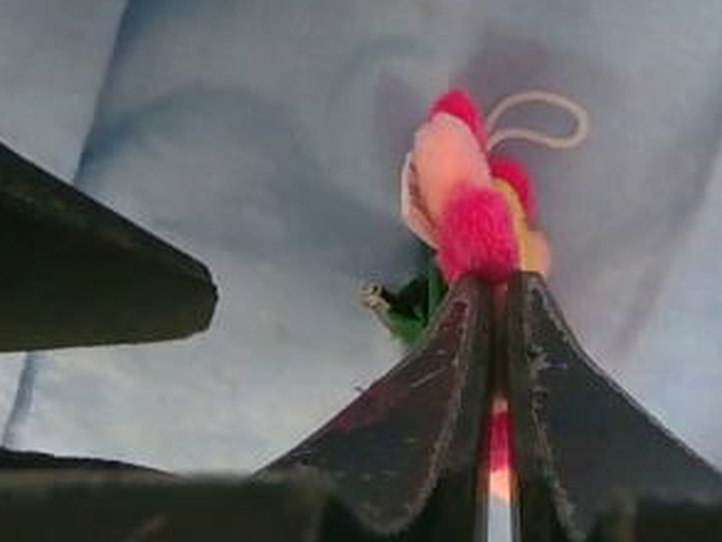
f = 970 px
Given the spot at 183,464 and the spot at 8,215, the farther one from the lens is the spot at 183,464.
Given the spot at 178,378 and the spot at 503,62, the farther one from the lens is the spot at 178,378.
From where the picture was taken, the spot at 370,129 is about 185mm away.
Going straight from the spot at 592,218 to the spot at 503,62 covers 35mm.
The direct distance between the spot at 370,129 and the spot at 178,378 works out to 68mm.
